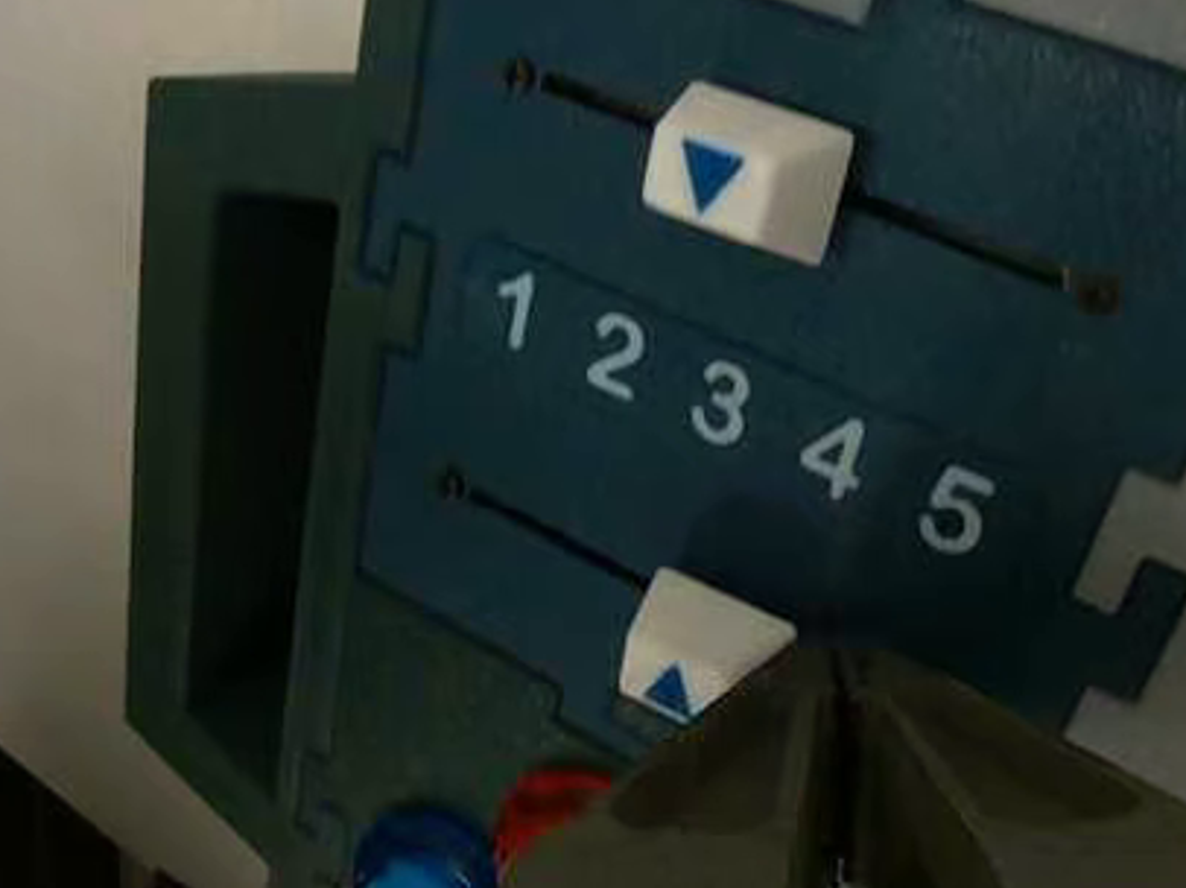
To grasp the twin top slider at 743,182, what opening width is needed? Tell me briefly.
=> I'd say 0.8 inches.
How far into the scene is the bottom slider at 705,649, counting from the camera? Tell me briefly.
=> 5.7 inches or so.
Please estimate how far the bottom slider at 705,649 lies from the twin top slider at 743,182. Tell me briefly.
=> Close to 2.2 inches.
